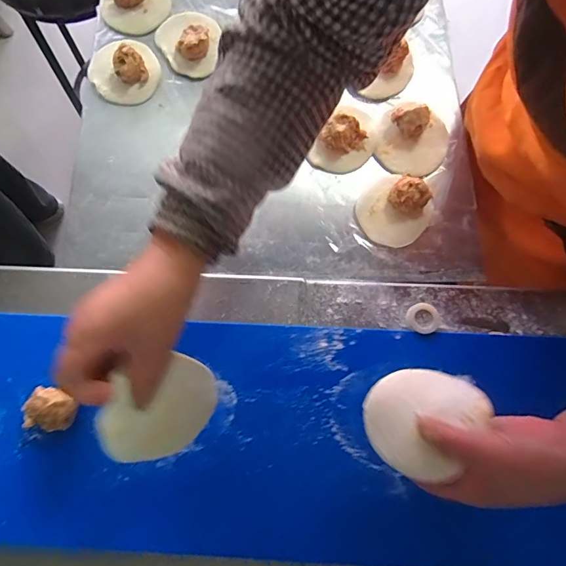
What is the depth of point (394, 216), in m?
0.457
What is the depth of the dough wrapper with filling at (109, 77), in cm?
54.5
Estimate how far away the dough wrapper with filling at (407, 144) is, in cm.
49.9
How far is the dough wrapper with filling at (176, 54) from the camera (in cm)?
55.8
